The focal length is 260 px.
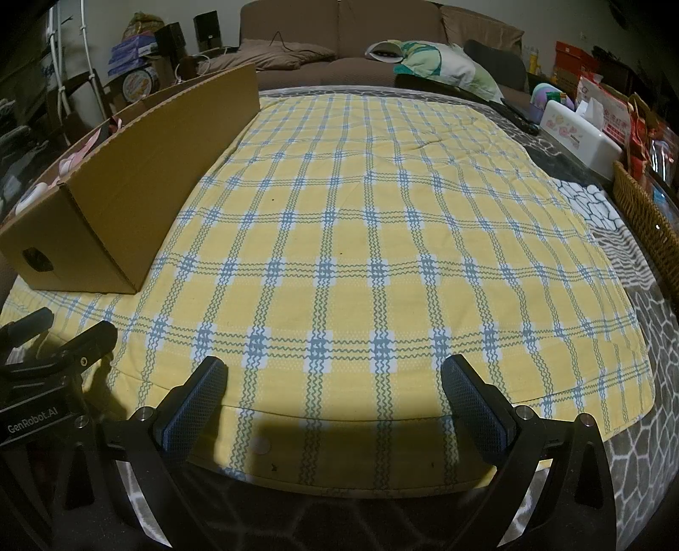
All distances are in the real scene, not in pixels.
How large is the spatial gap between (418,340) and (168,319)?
0.13m

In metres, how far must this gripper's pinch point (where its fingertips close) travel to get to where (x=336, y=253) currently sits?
0.06

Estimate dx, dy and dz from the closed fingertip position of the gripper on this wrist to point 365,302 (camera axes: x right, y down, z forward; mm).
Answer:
(15, -26, 1)

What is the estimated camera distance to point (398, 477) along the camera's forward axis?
78 mm

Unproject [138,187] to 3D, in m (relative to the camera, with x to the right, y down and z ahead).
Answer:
(-0.125, -0.060, 0.125)

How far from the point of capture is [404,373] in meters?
0.11

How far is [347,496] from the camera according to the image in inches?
2.93

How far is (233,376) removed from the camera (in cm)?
10.7

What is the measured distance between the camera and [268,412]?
9.7cm

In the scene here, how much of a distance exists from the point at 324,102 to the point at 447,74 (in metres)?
0.69

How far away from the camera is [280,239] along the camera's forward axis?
6.36 inches

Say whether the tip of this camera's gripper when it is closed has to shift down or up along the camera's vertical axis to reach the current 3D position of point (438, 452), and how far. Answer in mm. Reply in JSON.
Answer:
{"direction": "down", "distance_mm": 33}

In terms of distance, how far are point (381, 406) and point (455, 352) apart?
44 mm

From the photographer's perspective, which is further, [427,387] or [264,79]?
[264,79]

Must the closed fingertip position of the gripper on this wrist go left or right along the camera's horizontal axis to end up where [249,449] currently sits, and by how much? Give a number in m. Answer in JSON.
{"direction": "left", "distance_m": 0.035}

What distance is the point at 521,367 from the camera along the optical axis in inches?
4.02

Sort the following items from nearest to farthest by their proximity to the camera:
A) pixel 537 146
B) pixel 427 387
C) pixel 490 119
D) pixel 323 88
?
1. pixel 427 387
2. pixel 537 146
3. pixel 490 119
4. pixel 323 88

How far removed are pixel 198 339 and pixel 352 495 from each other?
4.00 inches

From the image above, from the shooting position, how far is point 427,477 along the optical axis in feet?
0.25

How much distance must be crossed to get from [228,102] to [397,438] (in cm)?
34.0

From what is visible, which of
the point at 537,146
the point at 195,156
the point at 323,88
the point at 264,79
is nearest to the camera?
the point at 195,156

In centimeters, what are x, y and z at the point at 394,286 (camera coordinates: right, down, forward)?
(3.2, 0.3, 13.6)

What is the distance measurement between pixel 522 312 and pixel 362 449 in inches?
4.49

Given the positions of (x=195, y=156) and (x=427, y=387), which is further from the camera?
(x=195, y=156)

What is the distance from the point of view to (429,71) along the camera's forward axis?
0.66 m

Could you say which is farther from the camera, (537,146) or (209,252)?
(537,146)

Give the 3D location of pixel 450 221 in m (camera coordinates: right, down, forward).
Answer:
(0.083, -0.043, 0.169)
